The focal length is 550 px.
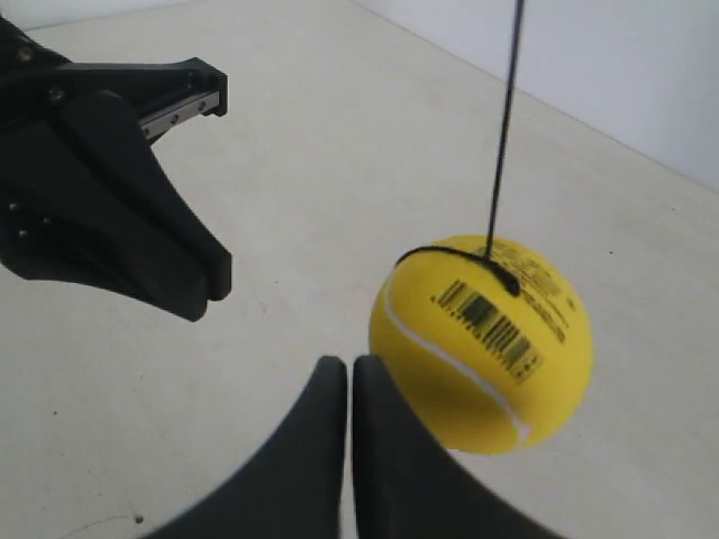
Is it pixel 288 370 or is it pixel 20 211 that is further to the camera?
pixel 288 370

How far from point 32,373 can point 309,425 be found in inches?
11.51

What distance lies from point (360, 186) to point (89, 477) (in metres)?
0.294

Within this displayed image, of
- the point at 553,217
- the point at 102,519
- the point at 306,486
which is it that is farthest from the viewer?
the point at 553,217

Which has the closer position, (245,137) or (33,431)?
(33,431)

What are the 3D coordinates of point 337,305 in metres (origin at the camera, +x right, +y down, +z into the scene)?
(-0.014, 0.039, 0.366)

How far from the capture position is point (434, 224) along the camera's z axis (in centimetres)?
44.2

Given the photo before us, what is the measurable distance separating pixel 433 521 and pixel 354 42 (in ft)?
2.457

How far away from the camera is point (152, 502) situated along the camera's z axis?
0.867 feet

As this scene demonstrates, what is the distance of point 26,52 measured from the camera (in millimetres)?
168

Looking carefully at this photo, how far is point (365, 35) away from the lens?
76.7cm

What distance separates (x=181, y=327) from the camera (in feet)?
1.137

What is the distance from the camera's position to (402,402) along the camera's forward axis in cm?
9.4

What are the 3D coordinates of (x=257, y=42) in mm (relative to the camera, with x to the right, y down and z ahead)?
(-130, -265, 720)

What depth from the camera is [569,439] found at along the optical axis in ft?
0.980

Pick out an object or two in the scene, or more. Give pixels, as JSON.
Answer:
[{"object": "ball", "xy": [483, 343]}]

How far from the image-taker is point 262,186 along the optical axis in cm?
46.9

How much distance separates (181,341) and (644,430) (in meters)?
0.269
